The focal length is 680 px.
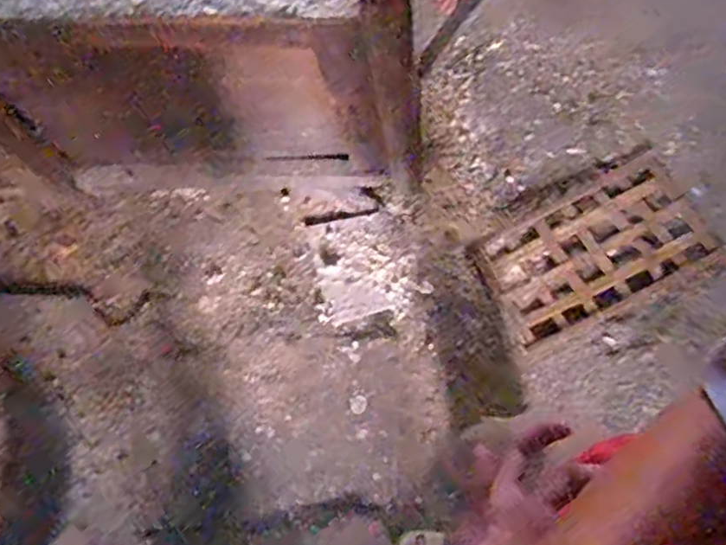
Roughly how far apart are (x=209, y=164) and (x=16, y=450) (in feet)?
2.403

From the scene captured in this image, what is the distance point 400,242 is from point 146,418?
67.5 cm

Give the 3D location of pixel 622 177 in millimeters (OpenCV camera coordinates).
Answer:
(594, -216, 1538)

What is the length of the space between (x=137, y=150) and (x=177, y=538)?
0.840 m

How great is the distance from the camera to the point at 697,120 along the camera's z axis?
1591 mm

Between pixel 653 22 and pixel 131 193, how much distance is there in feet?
4.343

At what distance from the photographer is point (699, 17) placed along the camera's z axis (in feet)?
5.295

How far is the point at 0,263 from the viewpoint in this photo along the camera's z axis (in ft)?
5.144

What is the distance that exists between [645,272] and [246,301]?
88.5 cm

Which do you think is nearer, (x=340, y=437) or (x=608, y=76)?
(x=340, y=437)

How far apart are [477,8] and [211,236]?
85.3cm

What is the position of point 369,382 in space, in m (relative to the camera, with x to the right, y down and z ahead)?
(0.015, 0.233, 1.436)

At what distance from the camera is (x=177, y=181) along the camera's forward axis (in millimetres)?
1556

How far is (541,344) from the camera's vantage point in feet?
4.804

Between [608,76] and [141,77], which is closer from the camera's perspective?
[141,77]

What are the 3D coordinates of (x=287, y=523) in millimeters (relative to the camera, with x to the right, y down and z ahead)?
(-152, 510, 1387)

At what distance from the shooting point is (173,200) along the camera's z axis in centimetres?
156.7

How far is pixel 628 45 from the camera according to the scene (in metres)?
1.687

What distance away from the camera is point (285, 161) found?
1498 millimetres

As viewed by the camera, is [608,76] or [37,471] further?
[608,76]

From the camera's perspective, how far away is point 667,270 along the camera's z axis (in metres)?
1.497
